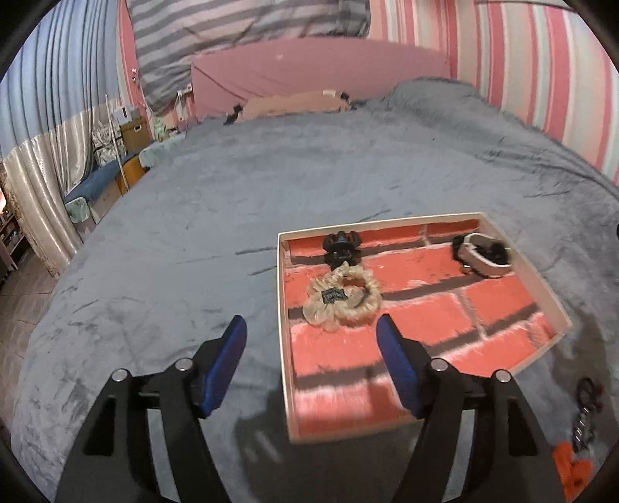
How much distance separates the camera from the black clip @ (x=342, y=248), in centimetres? 26.8 centimetres
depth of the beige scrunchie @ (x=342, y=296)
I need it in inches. 9.2 inches
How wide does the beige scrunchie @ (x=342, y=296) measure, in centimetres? 8.2 centimetres
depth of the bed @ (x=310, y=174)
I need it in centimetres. 51.0 centimetres
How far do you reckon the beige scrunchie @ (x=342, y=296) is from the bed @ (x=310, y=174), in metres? 0.354 metres
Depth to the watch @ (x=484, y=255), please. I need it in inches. 10.3 inches
